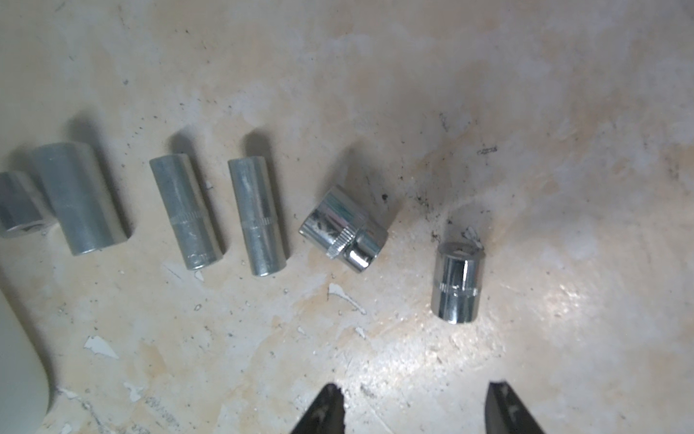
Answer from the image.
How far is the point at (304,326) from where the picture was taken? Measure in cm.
16.6 cm
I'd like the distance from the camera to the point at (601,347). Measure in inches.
4.8 in
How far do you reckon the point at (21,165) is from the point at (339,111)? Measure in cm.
17.1 cm
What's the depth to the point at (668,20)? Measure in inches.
3.8 in
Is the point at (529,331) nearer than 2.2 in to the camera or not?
no
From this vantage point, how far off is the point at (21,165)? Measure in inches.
7.8 in
